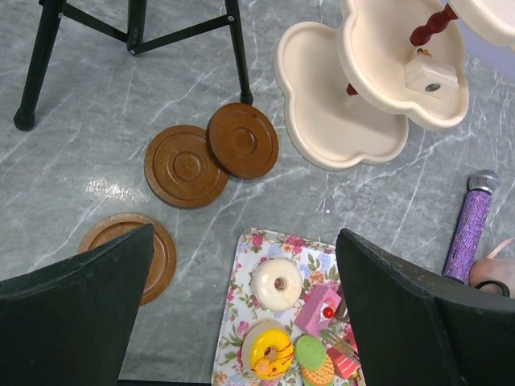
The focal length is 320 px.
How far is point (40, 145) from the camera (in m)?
0.355
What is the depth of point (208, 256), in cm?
41.3
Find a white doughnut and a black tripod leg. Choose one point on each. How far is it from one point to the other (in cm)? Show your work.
White doughnut: at (276, 281), depth ≈ 42.7 cm
Black tripod leg: at (29, 100), depth ≈ 31.5 cm
Offset in the image plane ≈ 33.3 cm
Depth offset = 42.7 - 31.5 = 11.2 cm
Total distance = sqrt(offset in the image plane^2 + depth offset^2) = sqrt(33.3^2 + 11.2^2) = 35.1 cm
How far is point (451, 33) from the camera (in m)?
0.449
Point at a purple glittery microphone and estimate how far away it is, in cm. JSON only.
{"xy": [484, 182], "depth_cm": 60.6}
